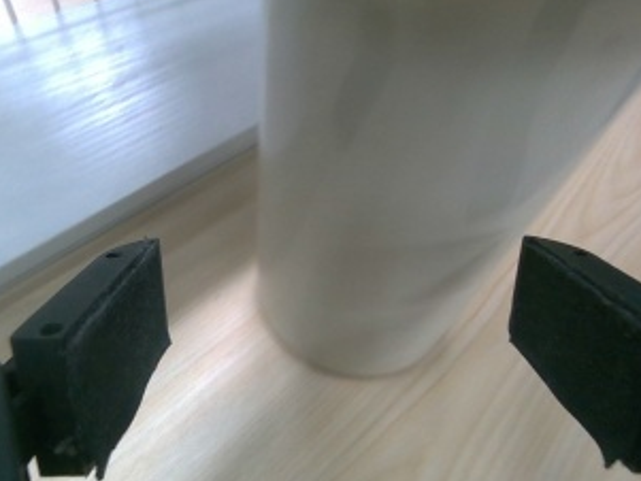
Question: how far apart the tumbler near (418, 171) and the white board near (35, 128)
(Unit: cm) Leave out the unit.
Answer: 19.9

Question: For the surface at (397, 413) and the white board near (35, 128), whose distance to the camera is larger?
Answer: white board near (35, 128)

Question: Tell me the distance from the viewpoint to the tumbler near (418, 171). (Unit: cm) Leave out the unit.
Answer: 9.5

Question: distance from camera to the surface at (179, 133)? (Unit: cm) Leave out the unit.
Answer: 22.3

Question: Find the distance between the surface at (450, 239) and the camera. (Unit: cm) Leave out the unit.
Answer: 11.2

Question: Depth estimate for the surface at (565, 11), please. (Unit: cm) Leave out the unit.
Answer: 7.0

